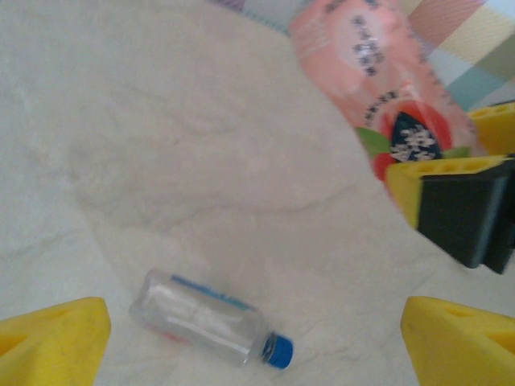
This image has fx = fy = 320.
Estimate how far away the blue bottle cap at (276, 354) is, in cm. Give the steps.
True size ≈ 3.0 cm
Edge pixels: (273, 365), (283, 336)
Size in pixels = √((283 − 273)² + (365 − 336)²) = 31 px
Depth = focal length × true size ÷ size in pixels = 320 × 3.0 ÷ 31 = 31.0 cm
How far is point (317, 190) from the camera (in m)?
0.451
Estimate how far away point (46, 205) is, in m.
0.324
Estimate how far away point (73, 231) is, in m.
0.323
